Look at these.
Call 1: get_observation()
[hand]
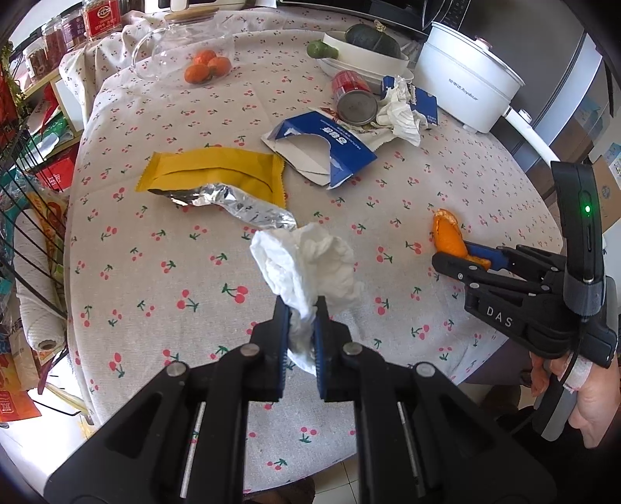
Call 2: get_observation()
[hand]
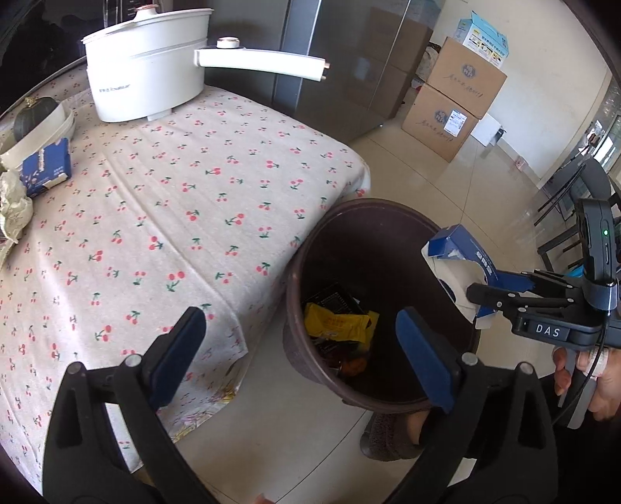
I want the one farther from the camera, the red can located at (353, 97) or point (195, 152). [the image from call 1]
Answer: red can located at (353, 97)
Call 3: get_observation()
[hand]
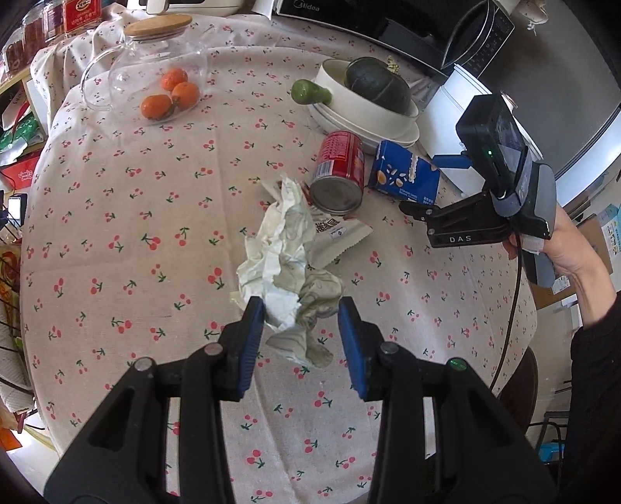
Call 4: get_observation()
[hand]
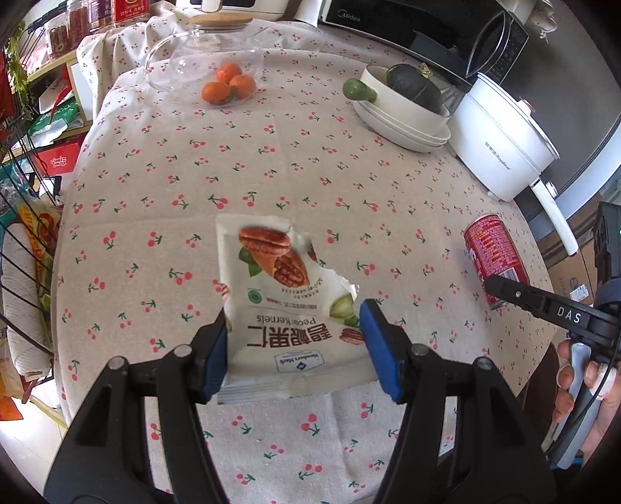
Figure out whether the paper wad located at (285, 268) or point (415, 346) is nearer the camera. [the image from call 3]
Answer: paper wad located at (285, 268)
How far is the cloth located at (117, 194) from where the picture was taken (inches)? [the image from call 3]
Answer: 7.0
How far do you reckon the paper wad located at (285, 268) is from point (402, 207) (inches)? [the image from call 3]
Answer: 7.0
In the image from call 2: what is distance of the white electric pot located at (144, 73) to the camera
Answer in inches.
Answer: 8.5
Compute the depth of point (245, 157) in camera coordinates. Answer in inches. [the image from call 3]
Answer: 9.4
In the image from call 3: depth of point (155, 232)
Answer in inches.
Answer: 7.0
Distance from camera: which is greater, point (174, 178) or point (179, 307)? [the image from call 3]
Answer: point (174, 178)
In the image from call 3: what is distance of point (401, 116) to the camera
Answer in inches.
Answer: 9.3
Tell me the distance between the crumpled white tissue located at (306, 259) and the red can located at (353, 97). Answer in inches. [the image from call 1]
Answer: 8.9
